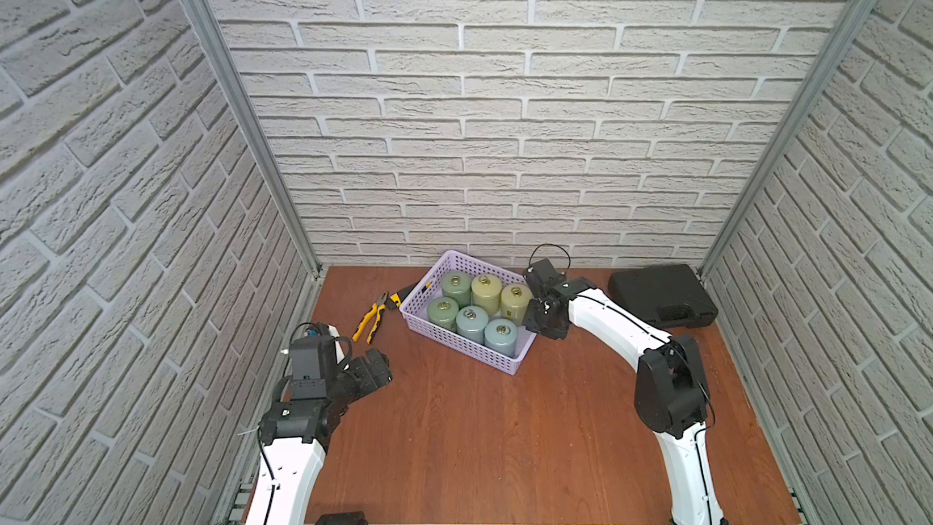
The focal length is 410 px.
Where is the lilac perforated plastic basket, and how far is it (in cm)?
(415, 307), 108.0 cm
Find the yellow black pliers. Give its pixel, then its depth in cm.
(386, 301), 112.8 cm
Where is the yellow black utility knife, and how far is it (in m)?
(398, 298), 1.129 m
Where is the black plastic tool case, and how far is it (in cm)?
(671, 296), 108.9 cm
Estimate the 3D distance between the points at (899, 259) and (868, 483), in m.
0.398
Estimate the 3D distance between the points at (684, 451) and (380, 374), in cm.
49.7
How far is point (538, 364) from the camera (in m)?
1.025
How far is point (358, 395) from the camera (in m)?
0.685
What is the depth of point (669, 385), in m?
0.575
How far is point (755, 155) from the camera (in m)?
0.986
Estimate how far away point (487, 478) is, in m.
0.851
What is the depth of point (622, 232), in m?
1.172
